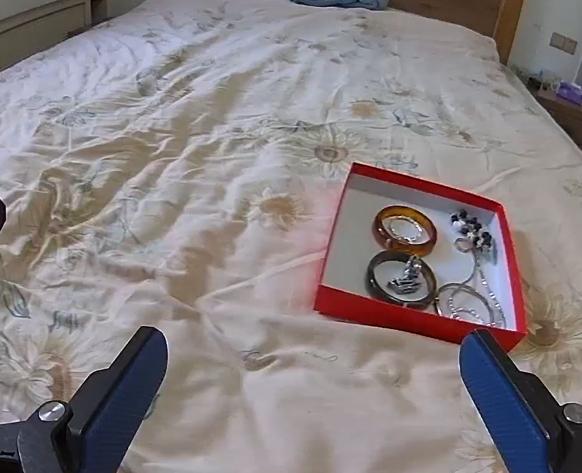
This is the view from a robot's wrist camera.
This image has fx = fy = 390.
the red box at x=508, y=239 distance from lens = 15.9 in
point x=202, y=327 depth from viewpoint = 12.9 in
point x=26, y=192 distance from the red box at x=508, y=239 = 23.2 in
